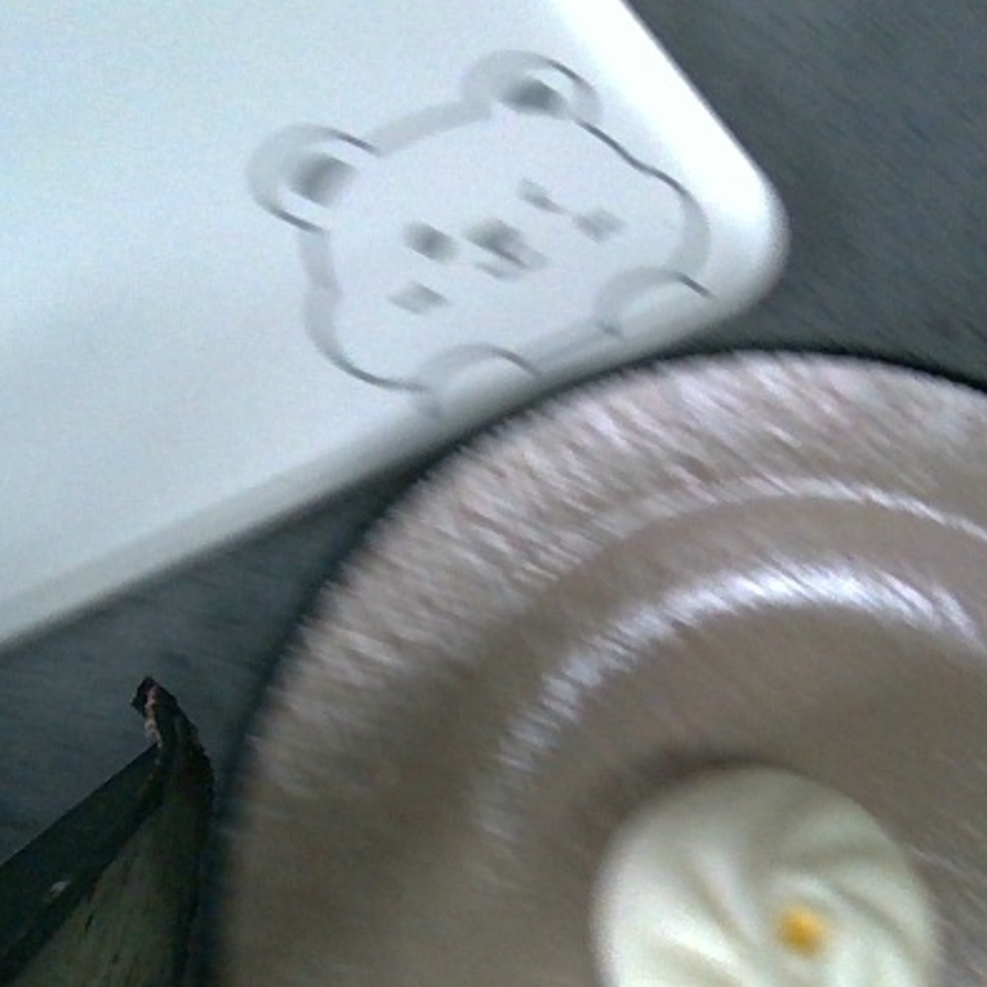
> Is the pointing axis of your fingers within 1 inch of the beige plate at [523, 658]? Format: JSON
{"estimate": false}
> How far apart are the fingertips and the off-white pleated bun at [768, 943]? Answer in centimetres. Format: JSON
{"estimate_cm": 9.8}
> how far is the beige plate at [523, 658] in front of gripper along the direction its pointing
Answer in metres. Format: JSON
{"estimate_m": 0.081}
